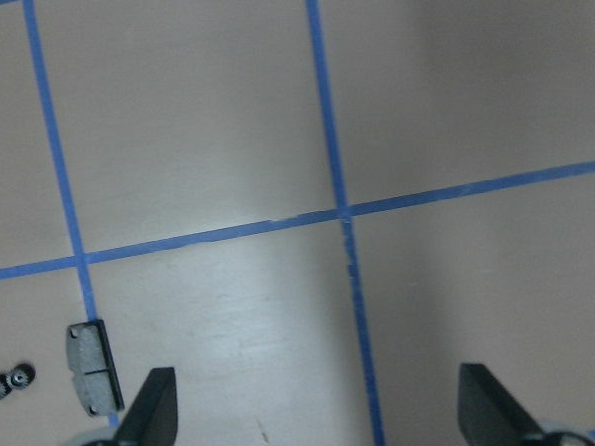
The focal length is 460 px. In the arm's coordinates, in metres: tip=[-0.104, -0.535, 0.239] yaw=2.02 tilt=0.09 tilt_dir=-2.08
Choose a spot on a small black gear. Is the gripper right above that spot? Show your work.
Small black gear: at (20, 376)
Where the gripper would land: (310, 262)
Error right in the picture ≈ -0.270 m
Error up in the picture ≈ -0.104 m
Picture right, in the arm's axes = (cos(yaw), sin(yaw)) = (cos(2.02), sin(2.02)) = (-0.434, 0.901)
Picture up, in the arm's axes = (-sin(yaw), cos(yaw)) = (-0.901, -0.434)
Move = error right × picture right + error up × picture up = -0.270 × (-0.434, 0.901) + (-0.104) × (-0.901, -0.434) = (0.211, -0.198) m
New position = tip + move = (-0.104, -0.535) + (0.211, -0.198) = (0.107, -0.733) m
Distance to move = √(0.211² + (-0.198)²) = 0.289 m
Lined up (within 0.02 m)? 0.289 ≥ 0.02, so no
